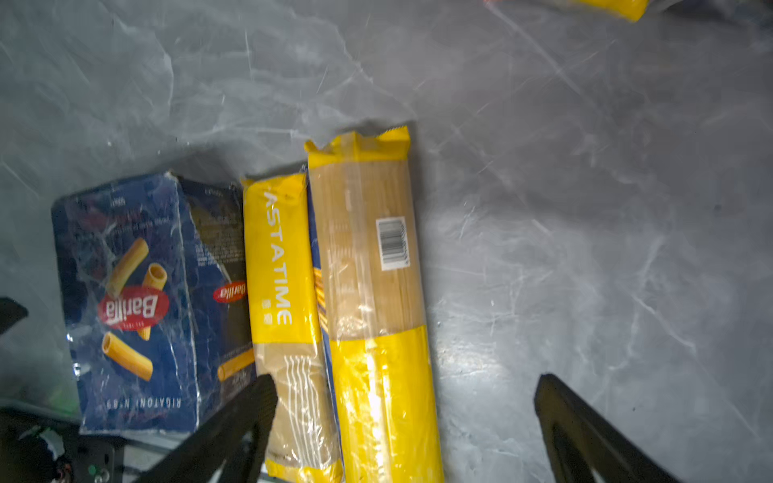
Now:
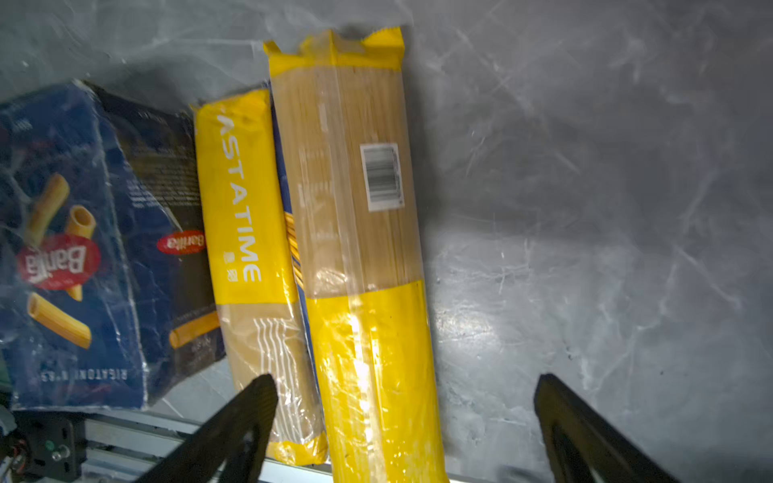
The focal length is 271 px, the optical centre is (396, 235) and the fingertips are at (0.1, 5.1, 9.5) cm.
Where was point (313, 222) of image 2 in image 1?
[338, 279]
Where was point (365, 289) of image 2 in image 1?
[378, 333]
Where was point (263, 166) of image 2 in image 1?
[298, 232]
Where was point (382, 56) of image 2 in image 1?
[393, 149]
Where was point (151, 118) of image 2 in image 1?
[213, 193]
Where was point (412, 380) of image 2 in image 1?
[416, 411]
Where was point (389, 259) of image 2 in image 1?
[397, 308]
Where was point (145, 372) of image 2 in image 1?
[198, 401]
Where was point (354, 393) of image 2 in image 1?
[368, 422]
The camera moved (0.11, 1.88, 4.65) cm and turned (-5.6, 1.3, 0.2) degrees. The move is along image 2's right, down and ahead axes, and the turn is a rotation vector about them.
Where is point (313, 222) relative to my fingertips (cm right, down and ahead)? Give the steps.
Match in image 1: (338, 279)
Lens distortion: small, but non-square pixels can throw off triangulation
Depth ≈ 16.6 cm
Right of the camera = (x - centre x) × depth / focal length = (313 - 396) × 16.6 / 271 = -5.1 cm
Down from the camera = (y - centre y) × depth / focal length = (222 - 235) × 16.6 / 271 = -0.8 cm
Offset = (right, down, depth) - fingertips = (-5.1, -0.8, 16.6) - (0.1, 5.1, 9.5) = (-5.2, -5.9, 7.1) cm
Between the fingers? no
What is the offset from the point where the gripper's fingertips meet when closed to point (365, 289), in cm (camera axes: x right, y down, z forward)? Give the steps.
Match in image 1: (378, 333)
Lens distortion: small, but non-square pixels can throw off triangulation
Depth ≈ 16.9 cm
Right of the camera ≈ -1.9 cm
Down from the camera ≈ 3.2 cm
Offset = (right, down, depth) - fingertips = (-1.9, 3.2, 16.9) - (0.1, 5.1, 9.5) = (-2.0, -1.9, 7.4) cm
Between the fingers? no
